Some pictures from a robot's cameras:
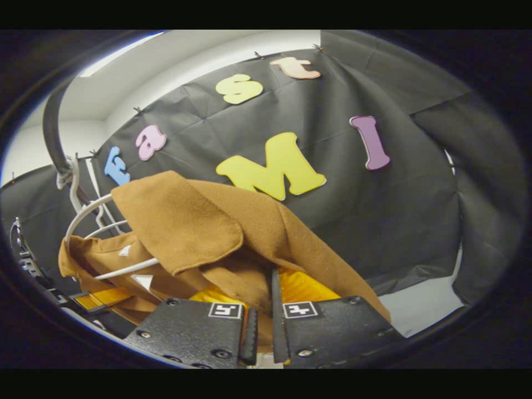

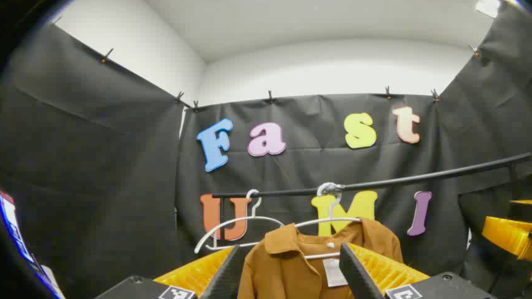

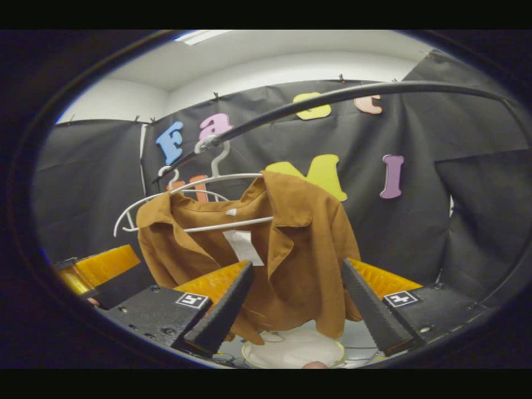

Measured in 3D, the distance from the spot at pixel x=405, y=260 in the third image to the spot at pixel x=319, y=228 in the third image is 90.1 cm.
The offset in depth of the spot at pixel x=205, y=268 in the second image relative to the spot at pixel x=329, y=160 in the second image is -87.5 cm.
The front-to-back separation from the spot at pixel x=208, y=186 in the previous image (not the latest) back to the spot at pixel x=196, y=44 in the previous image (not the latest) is 128.7 cm.
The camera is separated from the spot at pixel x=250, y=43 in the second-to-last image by 232.6 cm.
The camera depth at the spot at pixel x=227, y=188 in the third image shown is 91.7 cm.
